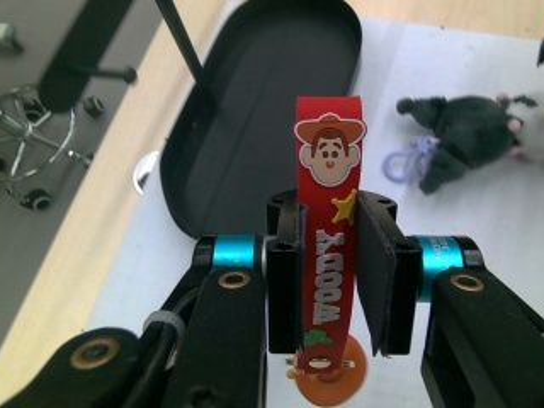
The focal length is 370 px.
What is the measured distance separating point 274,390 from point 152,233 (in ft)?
0.60

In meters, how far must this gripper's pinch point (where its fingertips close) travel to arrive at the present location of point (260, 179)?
0.25

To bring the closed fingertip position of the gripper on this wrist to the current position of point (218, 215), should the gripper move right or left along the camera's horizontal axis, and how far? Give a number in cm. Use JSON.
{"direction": "left", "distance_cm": 6.7}

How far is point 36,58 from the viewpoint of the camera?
1.36m

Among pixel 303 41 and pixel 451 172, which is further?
pixel 303 41

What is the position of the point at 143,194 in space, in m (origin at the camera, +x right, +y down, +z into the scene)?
(-0.129, -0.009, 0.381)

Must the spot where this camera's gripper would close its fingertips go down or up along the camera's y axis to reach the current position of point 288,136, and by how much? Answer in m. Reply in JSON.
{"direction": "up", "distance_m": 0.076}

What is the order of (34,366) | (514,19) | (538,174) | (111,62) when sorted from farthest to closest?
(111,62) → (514,19) → (34,366) → (538,174)

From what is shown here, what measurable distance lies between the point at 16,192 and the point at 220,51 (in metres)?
0.97

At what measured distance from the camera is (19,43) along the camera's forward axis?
1371 mm

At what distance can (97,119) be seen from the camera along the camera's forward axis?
1226 mm

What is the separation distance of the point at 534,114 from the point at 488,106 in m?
0.03

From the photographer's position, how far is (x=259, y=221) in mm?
349

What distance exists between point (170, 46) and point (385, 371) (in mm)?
433

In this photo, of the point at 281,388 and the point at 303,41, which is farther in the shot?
the point at 303,41

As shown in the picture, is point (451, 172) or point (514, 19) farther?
point (514, 19)

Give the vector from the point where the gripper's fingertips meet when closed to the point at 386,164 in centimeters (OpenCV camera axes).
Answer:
(9.3, -4.5, 23.2)

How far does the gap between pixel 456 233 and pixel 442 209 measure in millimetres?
24

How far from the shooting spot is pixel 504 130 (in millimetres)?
284

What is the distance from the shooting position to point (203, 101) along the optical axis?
1.280 ft

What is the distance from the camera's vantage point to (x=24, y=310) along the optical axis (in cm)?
38.0

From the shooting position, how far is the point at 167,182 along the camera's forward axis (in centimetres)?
35.3

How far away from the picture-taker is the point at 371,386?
0.29 m

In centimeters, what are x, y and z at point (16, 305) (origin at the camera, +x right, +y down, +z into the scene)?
(-71.1, 28.2, 106.2)

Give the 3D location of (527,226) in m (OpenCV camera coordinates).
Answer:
(0.222, 0.020, 0.306)

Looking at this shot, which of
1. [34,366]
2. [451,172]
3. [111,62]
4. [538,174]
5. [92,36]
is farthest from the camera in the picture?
[111,62]

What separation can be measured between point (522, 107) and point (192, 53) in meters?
0.28
